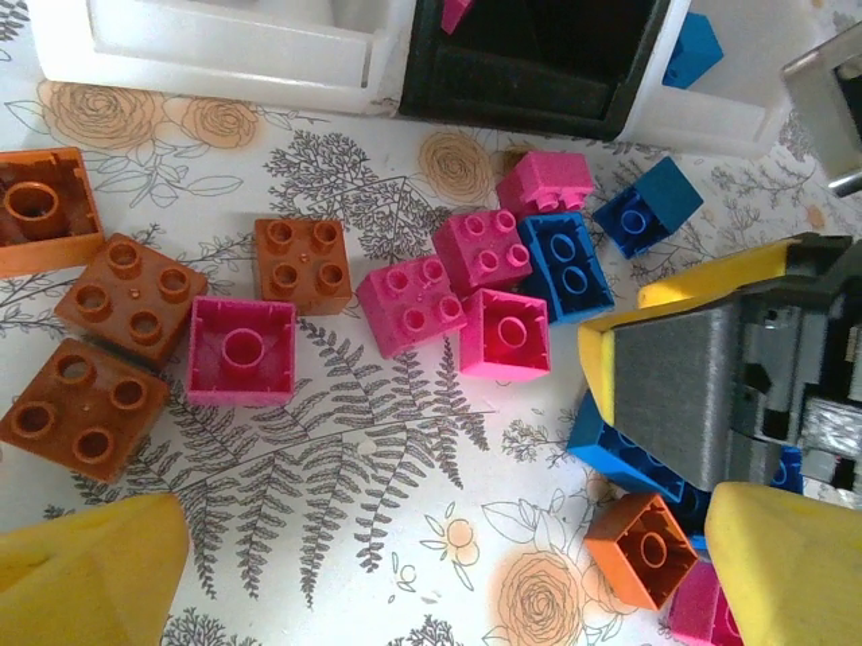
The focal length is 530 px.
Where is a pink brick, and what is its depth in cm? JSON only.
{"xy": [240, 349], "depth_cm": 17.0}
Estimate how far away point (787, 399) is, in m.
0.139
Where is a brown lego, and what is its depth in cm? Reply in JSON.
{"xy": [129, 299], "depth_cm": 16.0}
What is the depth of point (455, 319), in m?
0.203
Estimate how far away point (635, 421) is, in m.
0.169
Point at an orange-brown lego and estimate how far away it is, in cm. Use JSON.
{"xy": [49, 218], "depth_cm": 15.6}
